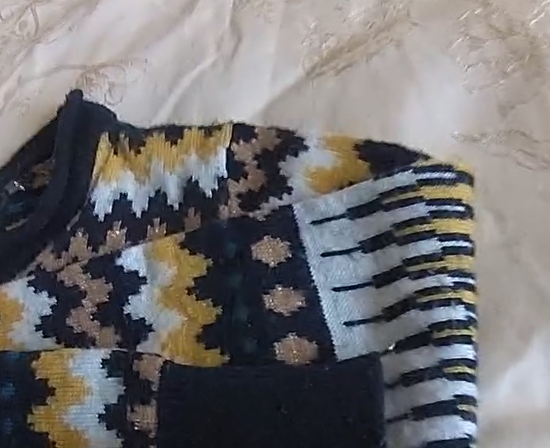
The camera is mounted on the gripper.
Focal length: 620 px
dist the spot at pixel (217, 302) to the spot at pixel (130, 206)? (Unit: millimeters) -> The real-world distance between the spot at pixel (217, 302) and the spot at pixel (130, 206) is approximately 63 mm.
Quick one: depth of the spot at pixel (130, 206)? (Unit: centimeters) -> In camera coordinates, the spot at pixel (130, 206) has a depth of 23.9 cm.
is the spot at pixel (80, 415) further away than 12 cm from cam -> Yep
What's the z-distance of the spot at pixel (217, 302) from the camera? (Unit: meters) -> The spot at pixel (217, 302) has a depth from the camera of 0.201 m.
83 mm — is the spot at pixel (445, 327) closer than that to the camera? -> Nope
